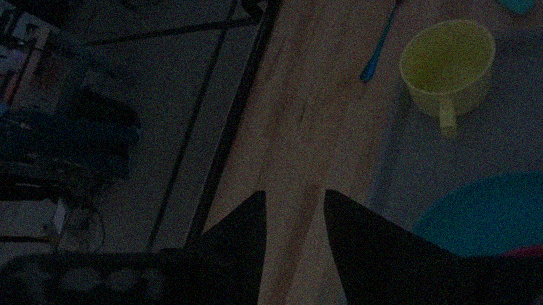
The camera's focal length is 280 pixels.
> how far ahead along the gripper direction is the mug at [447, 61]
Approx. 0.277 m.
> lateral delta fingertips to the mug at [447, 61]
Right by 0.214 m.
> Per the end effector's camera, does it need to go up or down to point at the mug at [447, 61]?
Up.
